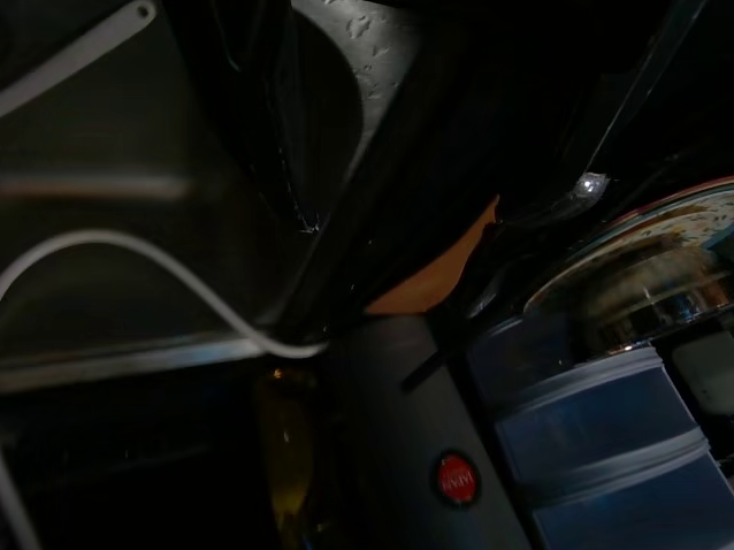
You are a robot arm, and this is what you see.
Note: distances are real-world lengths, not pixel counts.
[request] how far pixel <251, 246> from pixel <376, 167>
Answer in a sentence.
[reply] The distance of pixel <251, 246> from pixel <376, 167> is about 215 millimeters.
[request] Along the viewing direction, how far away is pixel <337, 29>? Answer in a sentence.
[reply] Pixel <337, 29> appears at a camera distance of 196 millimeters.
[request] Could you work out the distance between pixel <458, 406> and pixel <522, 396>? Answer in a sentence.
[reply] The segment joining pixel <458, 406> and pixel <522, 396> has a length of 143 millimeters.
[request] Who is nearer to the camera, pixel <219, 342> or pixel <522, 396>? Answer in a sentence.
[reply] Looking at pixel <219, 342> and pixel <522, 396>, what sits nearer the lens is pixel <219, 342>.
